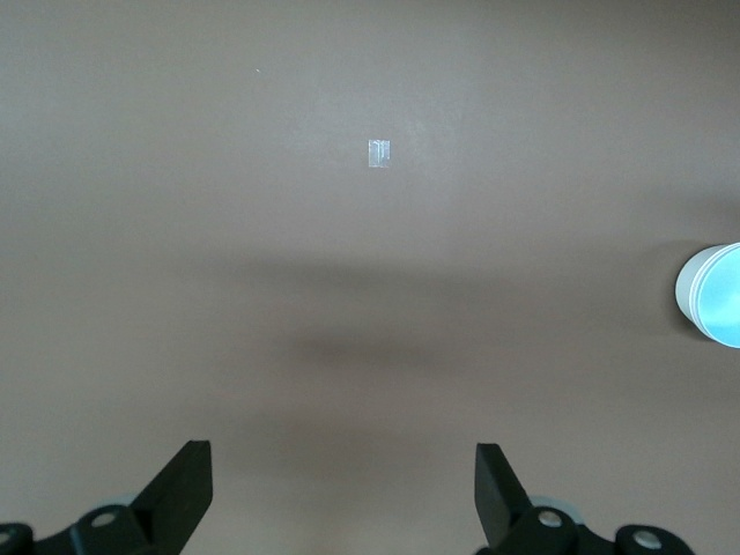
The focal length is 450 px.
range to the bowl at <716, 298> (cm): 50.4
the spot at pixel <275, 306> distance to camera (cm): 55.3
depth to the spot at pixel <223, 419> (cm): 58.6
viewer distance to the spot at pixel <37, 530> (cm): 62.3
range to the spot at pixel <363, 368> (cm): 56.8
depth of the spot at pixel <672, 24> (cm): 48.0
